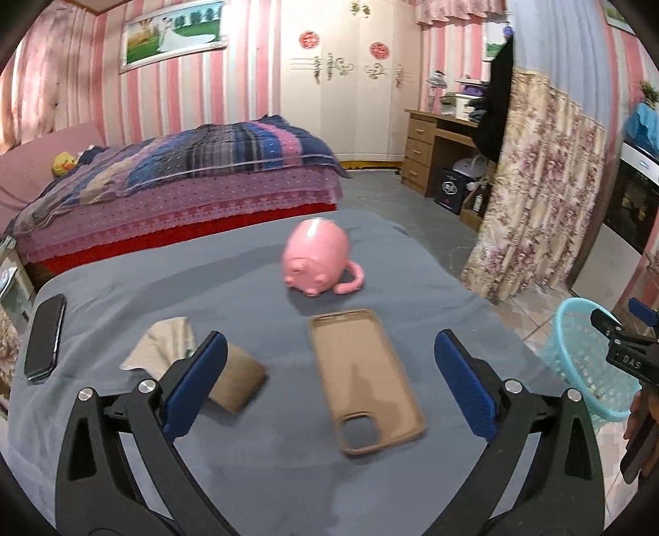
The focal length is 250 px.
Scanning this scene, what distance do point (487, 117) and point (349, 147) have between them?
158.6cm

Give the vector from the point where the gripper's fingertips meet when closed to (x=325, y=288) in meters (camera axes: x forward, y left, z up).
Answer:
(0.170, 0.003, 0.004)

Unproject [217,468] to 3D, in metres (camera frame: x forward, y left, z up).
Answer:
(0.137, 0.088, -0.162)

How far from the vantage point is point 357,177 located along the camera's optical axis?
7.880 feet

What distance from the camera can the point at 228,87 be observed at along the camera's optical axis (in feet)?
7.237

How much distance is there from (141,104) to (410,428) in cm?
340.8

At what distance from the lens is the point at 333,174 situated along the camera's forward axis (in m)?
1.137

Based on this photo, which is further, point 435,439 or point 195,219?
point 195,219

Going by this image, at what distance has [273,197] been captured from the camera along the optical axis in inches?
44.58

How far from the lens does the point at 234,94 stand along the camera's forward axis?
2.281m

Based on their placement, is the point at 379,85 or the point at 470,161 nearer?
the point at 470,161

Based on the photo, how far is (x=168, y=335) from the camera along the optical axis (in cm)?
21.6

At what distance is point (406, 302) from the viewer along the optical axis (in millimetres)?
301

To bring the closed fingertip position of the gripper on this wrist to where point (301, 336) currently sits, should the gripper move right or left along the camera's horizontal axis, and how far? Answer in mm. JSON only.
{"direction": "left", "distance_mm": 29}

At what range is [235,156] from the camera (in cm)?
100.2

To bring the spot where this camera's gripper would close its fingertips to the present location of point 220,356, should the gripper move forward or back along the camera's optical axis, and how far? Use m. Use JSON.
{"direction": "back", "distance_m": 0.033}

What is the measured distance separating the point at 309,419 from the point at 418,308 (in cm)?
18.1

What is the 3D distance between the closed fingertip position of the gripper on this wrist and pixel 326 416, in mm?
110

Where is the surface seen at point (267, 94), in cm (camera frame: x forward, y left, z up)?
(240.9, 70.8, 193.3)

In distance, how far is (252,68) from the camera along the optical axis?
2167mm

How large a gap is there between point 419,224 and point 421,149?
810mm

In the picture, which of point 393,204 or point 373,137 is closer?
point 393,204

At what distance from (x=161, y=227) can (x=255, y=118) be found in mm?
2145

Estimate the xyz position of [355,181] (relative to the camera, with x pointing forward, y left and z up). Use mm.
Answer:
(2298, -249, 756)

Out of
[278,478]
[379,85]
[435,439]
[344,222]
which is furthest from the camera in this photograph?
[379,85]

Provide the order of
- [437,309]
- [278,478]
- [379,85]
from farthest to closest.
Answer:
[379,85]
[437,309]
[278,478]

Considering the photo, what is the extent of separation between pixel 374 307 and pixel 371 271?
7.0 cm
